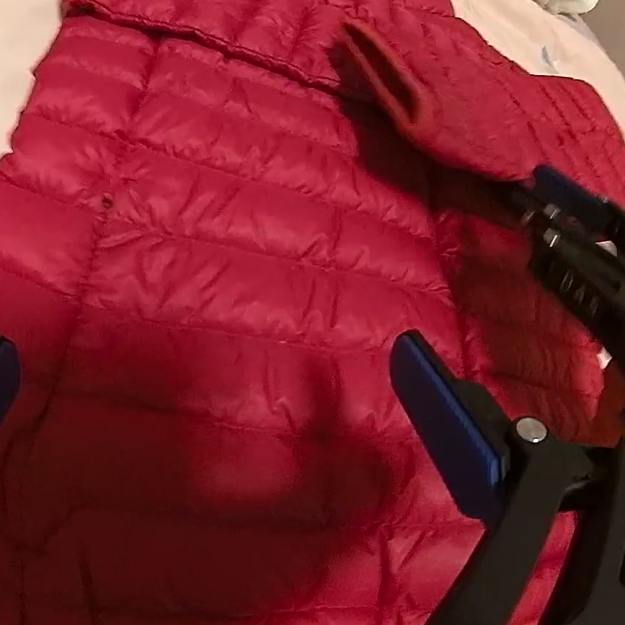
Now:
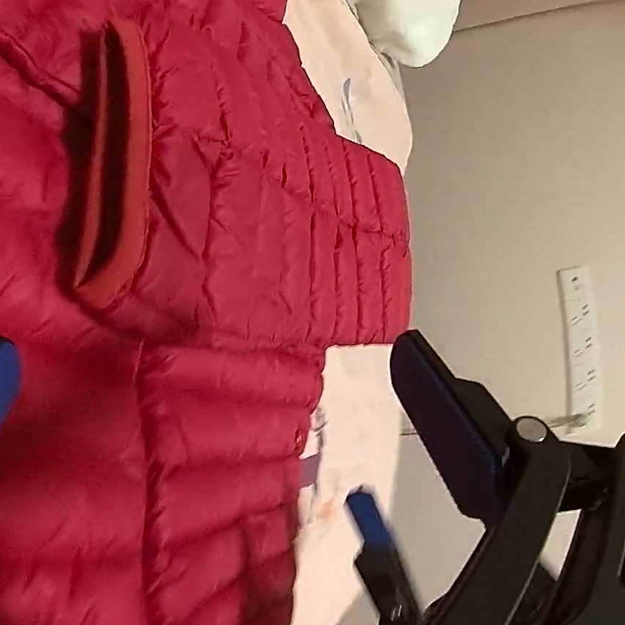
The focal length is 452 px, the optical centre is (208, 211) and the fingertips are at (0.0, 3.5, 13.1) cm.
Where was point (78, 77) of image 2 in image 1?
[333, 73]
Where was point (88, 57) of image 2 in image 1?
[333, 61]
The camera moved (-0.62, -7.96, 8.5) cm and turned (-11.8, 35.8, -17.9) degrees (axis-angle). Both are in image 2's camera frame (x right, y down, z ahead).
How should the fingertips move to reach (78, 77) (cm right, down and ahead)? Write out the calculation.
Same point in image 1: (333, 73)
Lens distortion: small
Without the rotation = (333, 73) rotated by (11.8, -35.8, 17.9) degrees = (100, -34)
Parallax in y = -34 - 77 = -111 px
Pixels from centre = -34 - 211 = -245 px
Depth = (focal length × move down - pixels from centre × move ahead) / parallax = (452 × (-7.96) - (-245) × 8.5) / (-111) = (-3597.92 - (-2082.5)) / (-111) = -1515.42 / (-111) = 13.7 cm
Right of the camera ≈ -4.2 cm
Down from the camera ≈ -4.3 cm
Offset = (right, down, depth) - fingertips = (-4.2, -4.3, 13.7) - (0.0, 3.5, 13.1) = (-4.2, -7.8, 0.6) cm
Between the fingers? no
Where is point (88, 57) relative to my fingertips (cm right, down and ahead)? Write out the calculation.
Same point in image 1: (333, 61)
Lens distortion: large, but it has little effect on this depth
Without the rotation = (333, 61) rotated by (11.8, -35.8, 17.9) degrees = (104, -47)
Parallax in y = -47 - 57 = -104 px
Pixels from centre = -47 - 211 = -258 px
Depth = (focal length × move down - pixels from centre × move ahead) / parallax = (452 × (-7.96) - (-258) × 8.5) / (-104) = (-3597.92 - (-2193)) / (-104) = -1404.92 / (-104) = 13.5 cm
Right of the camera ≈ -3.9 cm
Down from the camera ≈ -5.0 cm
Offset = (right, down, depth) - fingertips = (-3.9, -5.0, 13.5) - (0.0, 3.5, 13.1) = (-3.9, -8.5, 0.4) cm
Between the fingers? no
